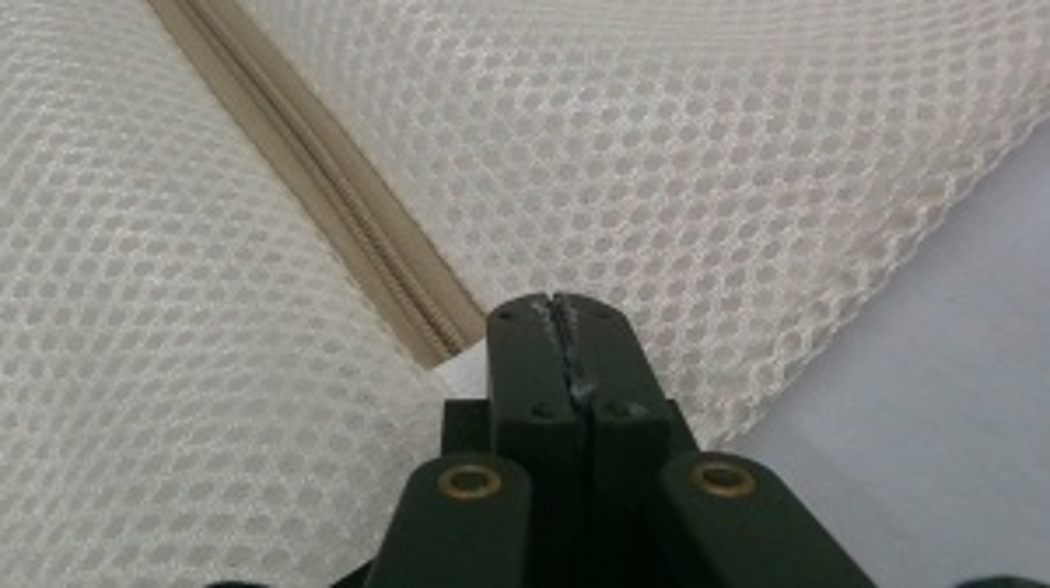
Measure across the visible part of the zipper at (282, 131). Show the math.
Physical size ≈ 1.5 cm
Endpoints: (259, 149), (321, 102)
Size in pixels = √((321 − 259)² + (149 − 102)²) = 78 px
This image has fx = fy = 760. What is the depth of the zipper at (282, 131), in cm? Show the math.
Depth = focal length × physical size / size in pixels = 760 × 1.5 / 78 = 14.6 cm
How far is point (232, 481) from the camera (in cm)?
9.2
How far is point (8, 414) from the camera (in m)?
0.103
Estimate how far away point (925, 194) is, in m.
0.103
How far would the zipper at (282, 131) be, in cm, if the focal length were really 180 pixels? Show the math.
Depth = focal length × physical size / size in pixels = 180 × 1.5 / 78 = 3.5 cm
